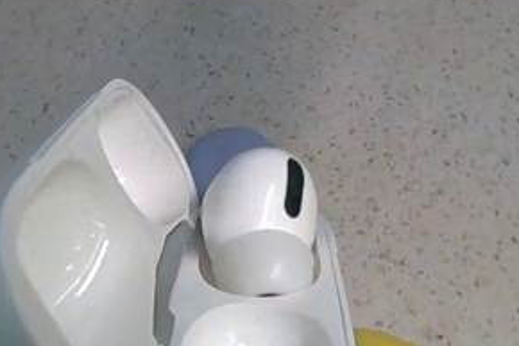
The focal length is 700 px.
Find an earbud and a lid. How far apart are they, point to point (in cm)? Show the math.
Earbud: pixel (260, 205), depth ~ 8.3 cm
Lid: pixel (92, 210), depth ~ 7.0 cm
Offset across the image ~ 1.7 cm
Depth offset = 8.3 - 7.0 = 1.3 cm
Total distance = sqrt(offset across the image**2 + depth offset**2) = sqrt(1.7**2 + 1.3**2) = 2.1 cm
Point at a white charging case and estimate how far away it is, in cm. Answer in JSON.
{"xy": [85, 325], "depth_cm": 5.9}
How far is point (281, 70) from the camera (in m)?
0.41
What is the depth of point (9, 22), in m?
0.48
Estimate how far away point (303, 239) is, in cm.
8.4
